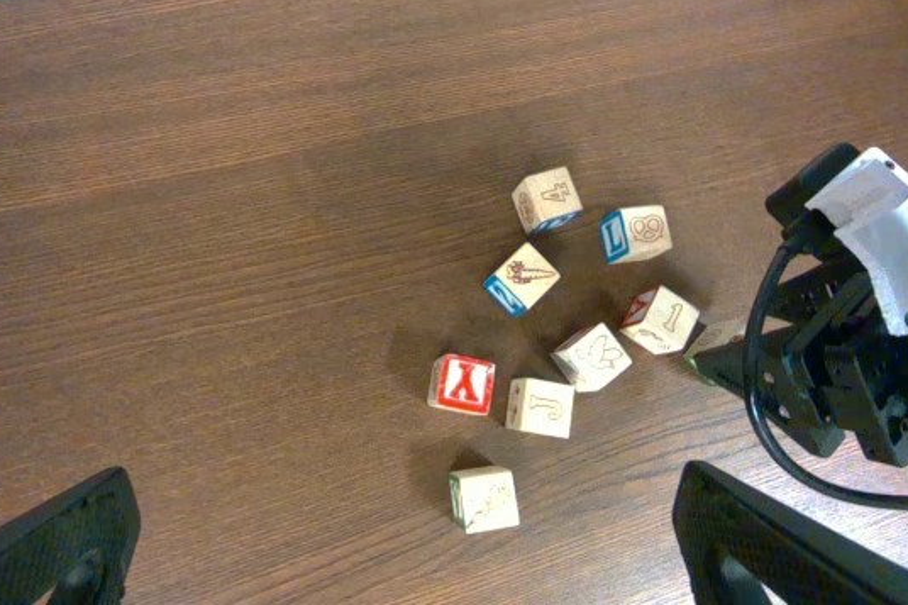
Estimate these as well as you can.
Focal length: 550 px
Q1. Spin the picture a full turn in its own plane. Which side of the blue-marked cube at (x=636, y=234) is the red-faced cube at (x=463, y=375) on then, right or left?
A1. Left.

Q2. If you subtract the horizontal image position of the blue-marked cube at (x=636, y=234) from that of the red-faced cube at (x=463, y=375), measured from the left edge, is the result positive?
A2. No.

